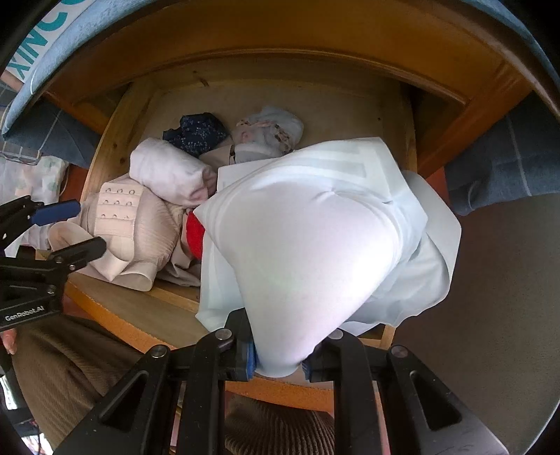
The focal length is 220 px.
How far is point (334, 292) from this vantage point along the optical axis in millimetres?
90

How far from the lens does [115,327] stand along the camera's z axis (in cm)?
10.5

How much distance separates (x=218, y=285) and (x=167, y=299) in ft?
0.242

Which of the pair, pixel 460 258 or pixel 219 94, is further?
pixel 219 94

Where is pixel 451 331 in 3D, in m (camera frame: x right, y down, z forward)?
(0.226, 0.125, 0.197)

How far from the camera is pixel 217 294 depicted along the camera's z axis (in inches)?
5.13

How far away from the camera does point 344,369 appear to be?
0.059m

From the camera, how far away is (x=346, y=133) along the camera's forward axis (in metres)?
0.242

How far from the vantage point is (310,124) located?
0.815ft

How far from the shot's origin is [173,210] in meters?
0.203

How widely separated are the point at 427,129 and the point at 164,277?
0.953 ft

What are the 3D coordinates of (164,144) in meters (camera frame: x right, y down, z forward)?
(-0.120, -0.096, 0.188)

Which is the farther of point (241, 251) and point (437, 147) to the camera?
point (437, 147)

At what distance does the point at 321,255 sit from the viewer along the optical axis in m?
0.099

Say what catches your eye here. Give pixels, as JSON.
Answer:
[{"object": "white garment", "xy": [307, 237]}]

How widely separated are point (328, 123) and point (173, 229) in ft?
0.736

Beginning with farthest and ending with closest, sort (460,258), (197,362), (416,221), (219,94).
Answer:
(219,94), (460,258), (416,221), (197,362)

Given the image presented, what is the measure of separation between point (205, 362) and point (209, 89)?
363 millimetres
